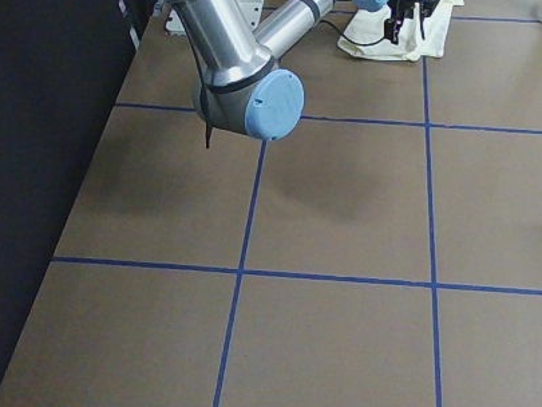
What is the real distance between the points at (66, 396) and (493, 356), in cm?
78.4
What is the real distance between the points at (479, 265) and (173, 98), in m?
0.847
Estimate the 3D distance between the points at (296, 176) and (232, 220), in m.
0.176
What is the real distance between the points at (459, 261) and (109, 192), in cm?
79.0
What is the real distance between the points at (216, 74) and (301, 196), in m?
0.448
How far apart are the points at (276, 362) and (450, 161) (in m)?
0.586
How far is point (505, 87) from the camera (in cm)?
130.4
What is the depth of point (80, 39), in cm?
116.8
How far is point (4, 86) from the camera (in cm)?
91.0
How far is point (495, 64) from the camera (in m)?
1.355
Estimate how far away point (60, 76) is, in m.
1.097
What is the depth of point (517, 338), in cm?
94.7
